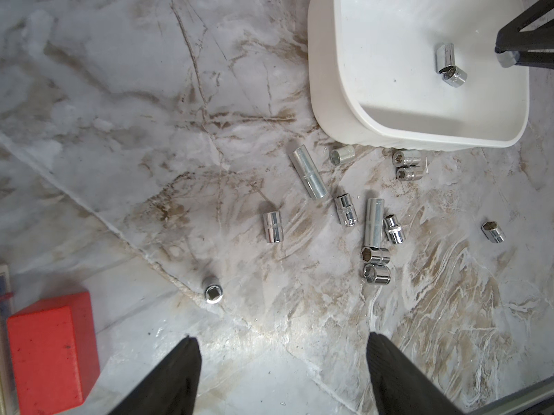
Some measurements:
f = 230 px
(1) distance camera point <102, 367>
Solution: The range from the camera to point <102, 367> is 6.5 in.
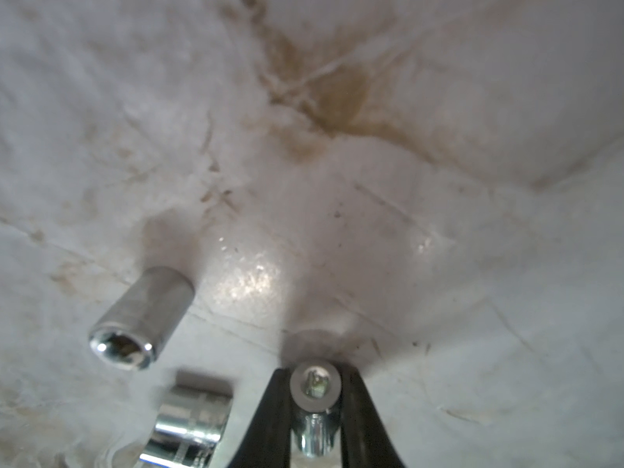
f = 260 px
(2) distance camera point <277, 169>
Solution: The range from the camera to point <277, 169> is 2.5 in.
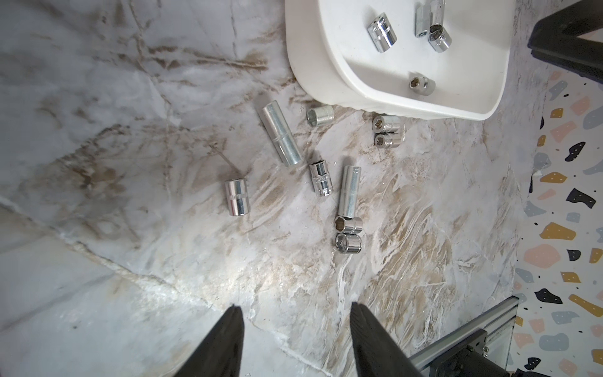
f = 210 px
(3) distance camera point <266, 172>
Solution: The range from the camera to point <266, 172> is 6.9 in.
